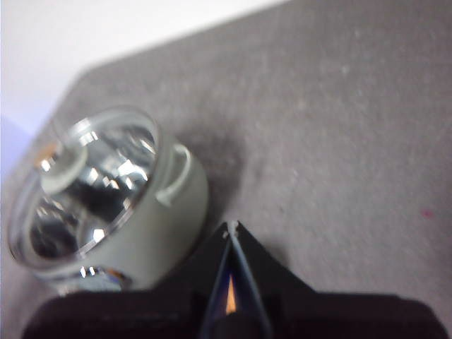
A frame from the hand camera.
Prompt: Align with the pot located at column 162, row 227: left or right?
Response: Left, judging by the image.

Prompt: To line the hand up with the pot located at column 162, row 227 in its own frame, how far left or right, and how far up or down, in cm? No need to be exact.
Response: Go 8 cm left and 12 cm down.

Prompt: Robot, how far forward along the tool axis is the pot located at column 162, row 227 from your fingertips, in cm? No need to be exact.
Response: About 20 cm.

